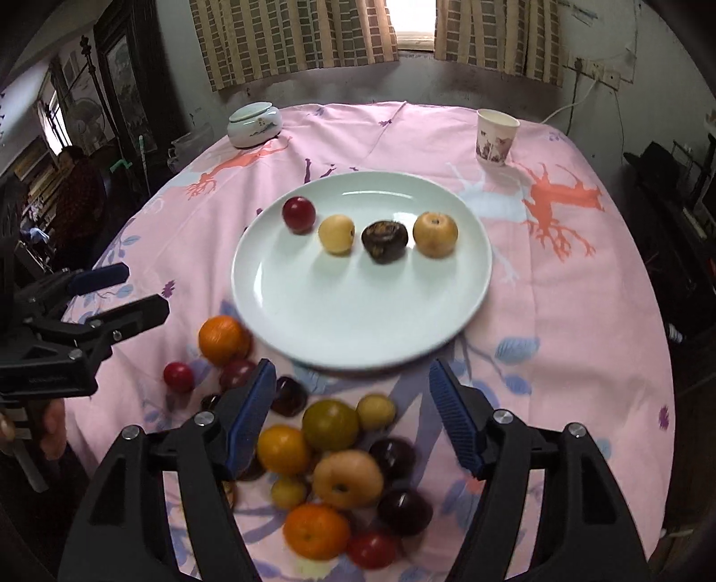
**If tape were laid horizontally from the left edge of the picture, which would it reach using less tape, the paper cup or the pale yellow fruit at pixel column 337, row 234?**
the pale yellow fruit

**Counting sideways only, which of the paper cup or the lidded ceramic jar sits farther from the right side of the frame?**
the lidded ceramic jar

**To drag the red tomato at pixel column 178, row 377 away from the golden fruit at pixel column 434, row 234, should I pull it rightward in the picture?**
no

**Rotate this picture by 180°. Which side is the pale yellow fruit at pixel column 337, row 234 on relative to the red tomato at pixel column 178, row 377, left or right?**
left

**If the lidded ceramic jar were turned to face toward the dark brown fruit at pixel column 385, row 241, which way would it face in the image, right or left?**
right

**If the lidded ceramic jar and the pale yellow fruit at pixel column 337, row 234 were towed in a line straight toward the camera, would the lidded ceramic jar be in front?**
no

